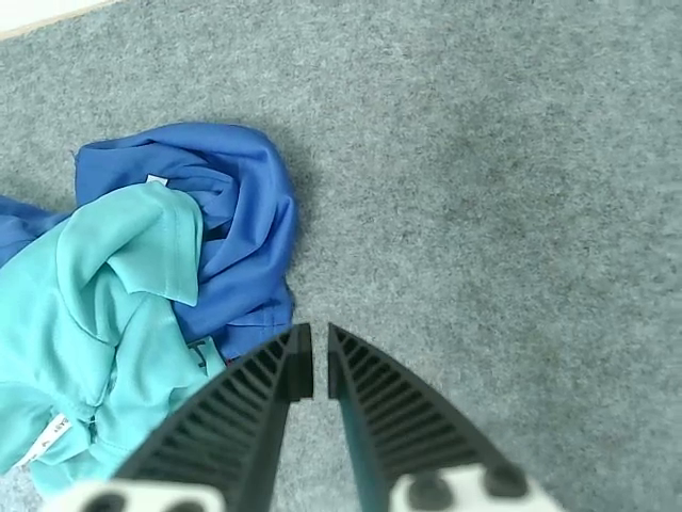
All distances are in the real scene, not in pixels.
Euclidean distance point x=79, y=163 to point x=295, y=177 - 14 centimeters
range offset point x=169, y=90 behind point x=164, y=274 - 8 centimeters
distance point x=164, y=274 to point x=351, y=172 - 13 centimeters
